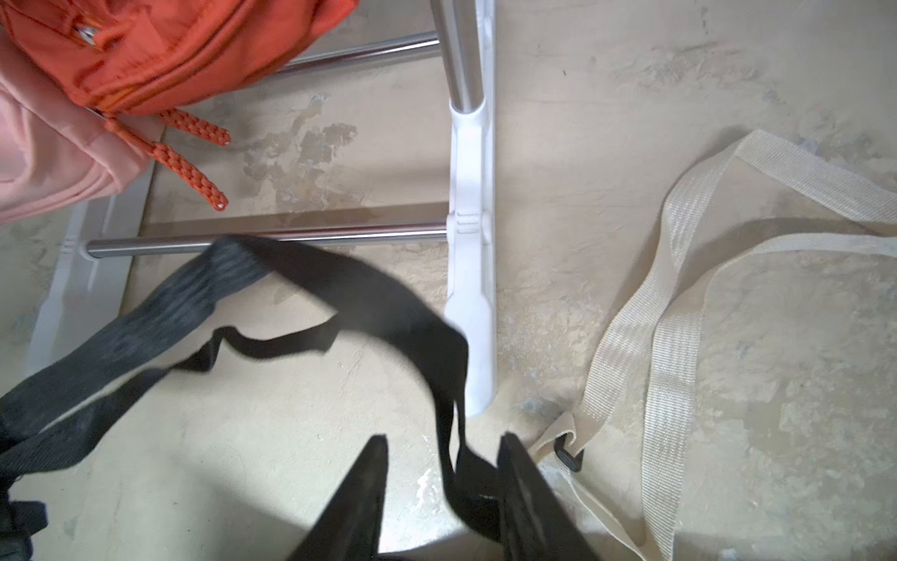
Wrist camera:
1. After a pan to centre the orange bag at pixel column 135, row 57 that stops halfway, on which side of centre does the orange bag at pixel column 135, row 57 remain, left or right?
left
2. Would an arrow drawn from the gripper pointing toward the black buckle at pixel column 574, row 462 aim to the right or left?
right
